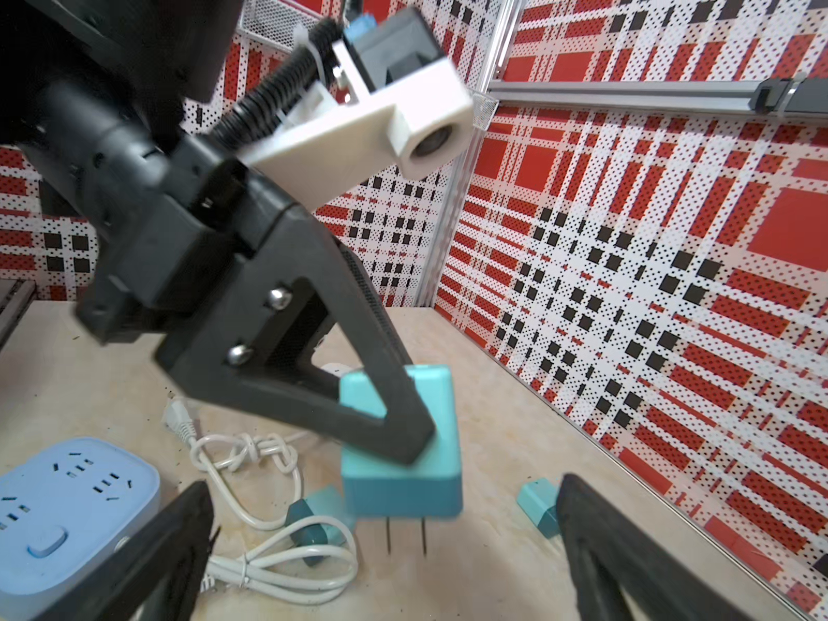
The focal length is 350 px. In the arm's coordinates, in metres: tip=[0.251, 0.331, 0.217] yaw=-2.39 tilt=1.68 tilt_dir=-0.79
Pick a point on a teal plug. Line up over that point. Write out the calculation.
Teal plug: pixel (431, 468)
Going straight down, the gripper lands: below the picture
Gap right in the picture ≈ 0.018 m
Gap up in the picture ≈ 0.016 m
Picture right, in the arm's axes = (cos(yaw), sin(yaw)) = (cos(-2.39), sin(-2.39)) = (-0.731, -0.683)
Picture up, in the arm's axes = (-sin(yaw), cos(yaw)) = (0.683, -0.731)
Move = gap right * picture right + gap up * picture up = 0.018 * (-0.731, -0.683) + 0.016 * (0.683, -0.731) = (-0.002, -0.024) m
Goal = tip + move = (0.251, 0.331) + (-0.002, -0.024) = (0.249, 0.307) m
Distance to move = sqrt((-0.002)^2 + (-0.024)^2) = 0.024 m
Already lined up (within 0.02 m)? 0.024 >= 0.02, so no
